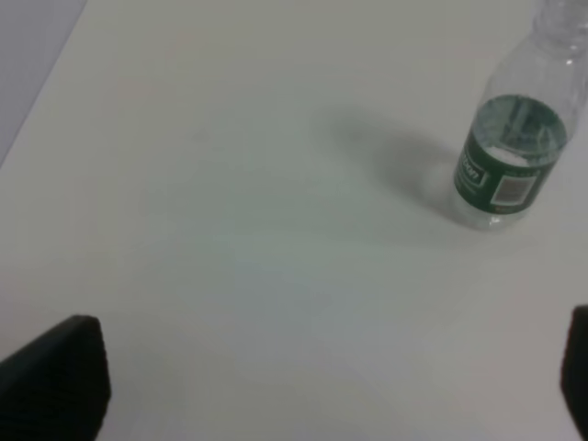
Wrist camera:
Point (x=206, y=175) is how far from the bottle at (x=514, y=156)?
24.8 centimeters

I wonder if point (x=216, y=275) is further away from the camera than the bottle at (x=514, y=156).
Yes

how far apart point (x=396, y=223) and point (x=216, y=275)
14.7 centimeters

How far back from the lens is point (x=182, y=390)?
36.7 centimeters

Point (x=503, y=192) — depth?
39.1 centimeters

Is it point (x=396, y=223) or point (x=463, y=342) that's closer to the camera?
Point (x=463, y=342)

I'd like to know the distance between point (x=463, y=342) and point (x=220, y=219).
20.6 centimeters

